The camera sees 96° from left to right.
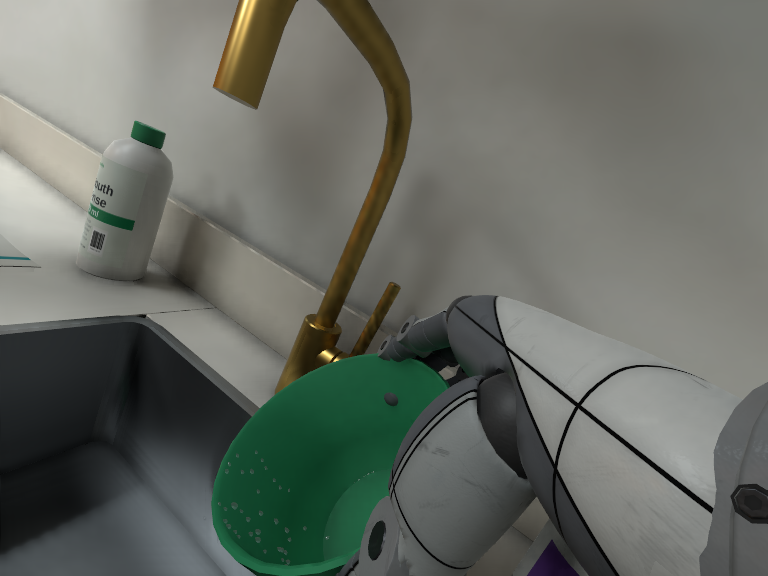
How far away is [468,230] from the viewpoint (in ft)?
1.157

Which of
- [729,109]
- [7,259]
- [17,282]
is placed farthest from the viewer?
[7,259]

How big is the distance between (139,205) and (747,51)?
592mm

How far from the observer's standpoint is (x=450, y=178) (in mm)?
359

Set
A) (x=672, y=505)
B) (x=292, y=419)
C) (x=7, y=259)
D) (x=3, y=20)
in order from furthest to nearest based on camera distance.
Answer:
(x=3, y=20) > (x=7, y=259) > (x=292, y=419) > (x=672, y=505)

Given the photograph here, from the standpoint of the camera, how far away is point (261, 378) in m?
0.374

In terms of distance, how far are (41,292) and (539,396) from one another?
0.471 meters

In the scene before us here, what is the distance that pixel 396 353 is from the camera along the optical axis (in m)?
0.194

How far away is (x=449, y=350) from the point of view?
0.180 m

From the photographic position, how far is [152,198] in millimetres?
419

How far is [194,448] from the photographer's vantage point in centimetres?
34.5

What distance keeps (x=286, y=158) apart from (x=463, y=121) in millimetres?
226

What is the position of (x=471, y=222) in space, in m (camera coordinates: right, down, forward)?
(0.089, -0.066, 0.351)

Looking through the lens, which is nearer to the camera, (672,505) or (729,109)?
(672,505)

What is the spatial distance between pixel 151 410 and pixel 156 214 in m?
0.235

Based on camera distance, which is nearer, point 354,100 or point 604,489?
point 604,489

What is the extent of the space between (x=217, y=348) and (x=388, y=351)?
0.272m

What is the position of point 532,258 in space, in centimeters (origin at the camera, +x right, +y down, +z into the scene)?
(14.1, -2.8, 32.9)

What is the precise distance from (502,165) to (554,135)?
0.164ft

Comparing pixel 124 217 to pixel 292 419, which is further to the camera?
pixel 124 217

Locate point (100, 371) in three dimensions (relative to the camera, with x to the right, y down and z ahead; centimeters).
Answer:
(-29.9, 8.8, 36.5)

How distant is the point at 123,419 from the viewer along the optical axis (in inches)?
15.46

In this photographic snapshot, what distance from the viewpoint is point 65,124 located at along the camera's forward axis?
65.5 cm
